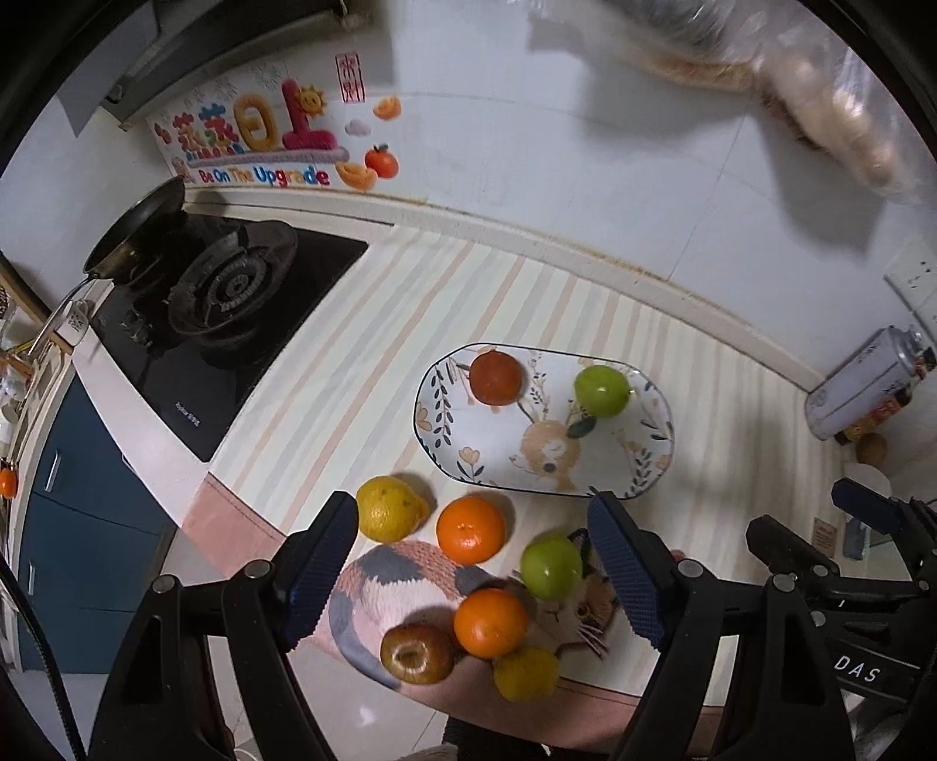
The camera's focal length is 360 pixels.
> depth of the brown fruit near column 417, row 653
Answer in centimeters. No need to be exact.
Its depth is about 24 cm.
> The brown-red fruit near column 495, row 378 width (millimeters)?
Looks like 56 mm.
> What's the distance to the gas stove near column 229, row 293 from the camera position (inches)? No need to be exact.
Close to 18 in.
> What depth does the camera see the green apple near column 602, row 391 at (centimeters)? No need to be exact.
The camera is 34 cm from the green apple near column 602, row 391.
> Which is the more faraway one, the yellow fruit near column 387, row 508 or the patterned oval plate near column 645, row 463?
That's the patterned oval plate.
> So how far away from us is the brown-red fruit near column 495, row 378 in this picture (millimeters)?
Maybe 345 mm.
